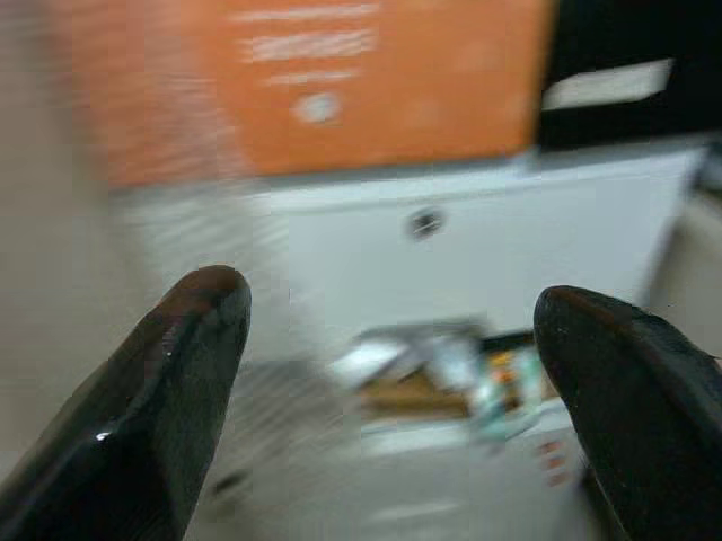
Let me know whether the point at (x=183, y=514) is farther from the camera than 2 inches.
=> Yes.
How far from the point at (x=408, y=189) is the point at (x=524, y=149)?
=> About 3.3 inches.
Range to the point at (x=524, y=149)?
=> About 12.3 inches.
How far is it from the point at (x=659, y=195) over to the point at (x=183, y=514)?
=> About 15.6 inches.
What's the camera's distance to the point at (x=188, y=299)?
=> About 3.1 inches.
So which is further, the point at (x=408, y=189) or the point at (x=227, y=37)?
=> The point at (x=408, y=189).
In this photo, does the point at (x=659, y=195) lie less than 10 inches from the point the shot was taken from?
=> No.
